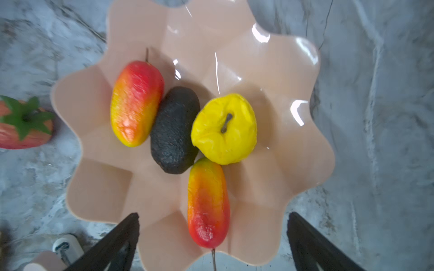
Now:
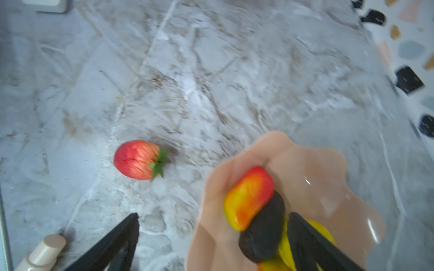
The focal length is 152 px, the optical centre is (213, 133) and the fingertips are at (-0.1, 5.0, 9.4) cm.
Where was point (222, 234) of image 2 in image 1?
[140, 162]
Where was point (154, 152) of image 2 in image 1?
[7, 107]
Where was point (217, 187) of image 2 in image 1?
[97, 110]
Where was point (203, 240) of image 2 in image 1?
[106, 176]
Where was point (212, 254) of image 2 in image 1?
[126, 188]
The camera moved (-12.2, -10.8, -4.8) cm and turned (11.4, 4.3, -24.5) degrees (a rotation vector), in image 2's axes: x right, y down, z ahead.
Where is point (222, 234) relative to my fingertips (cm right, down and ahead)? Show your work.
Same point in image 1: (140, 162)
Lens distortion: small
Without the rotation = (140, 162) rotated by (-11.4, -4.3, 24.5) degrees = (110, 157)
Parallax in x = 110 − 222 = -112 px
Pixels from centre = 110 − 213 = -103 px
Depth = (focal length × move right − pixels from centre × move ahead) / parallax = (152 × (-12.2) − (-103) × (-4.8)) / (-112) = (-1854.4 − 494.4) / (-112) = -2348.8 / (-112) = 21.0 cm
Right of the camera ≈ 1.2 cm
Down from the camera ≈ 13.1 cm
Offset = (right, down, depth) − fingertips = (1.2, 13.1, 21.0) − (-0.1, 5.0, 9.4) = (1.3, 8.1, 11.6) cm
Between the fingers? no
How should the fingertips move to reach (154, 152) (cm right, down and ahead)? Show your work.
Same point in image 1: (7, 107)
Lens distortion: small
Without the rotation = (7, 107) rotated by (-11.4, -4.3, 24.5) degrees = (14, 48)
Parallax in x = 14 − 154 = -140 px
Pixels from centre = 14 − 213 = -199 px
Depth = (focal length × move right − pixels from centre × move ahead) / parallax = (152 × (-12.2) − (-199) × (-4.8)) / (-140) = (-1854.4 − 955.2) / (-140) = -2809.6 / (-140) = 20.1 cm
Right of the camera = (x − centre x) × depth / focal length = (154 − 213) × 20.1 / 152 = -7.8 cm
Down from the camera = (y − centre y) × depth / focal length = (152 − 133) × 20.1 / 152 = 2.5 cm
Offset = (right, down, depth) − fingertips = (-7.8, 2.5, 20.1) − (-0.1, 5.0, 9.4) = (-7.7, -2.5, 10.7) cm
Between the fingers? no
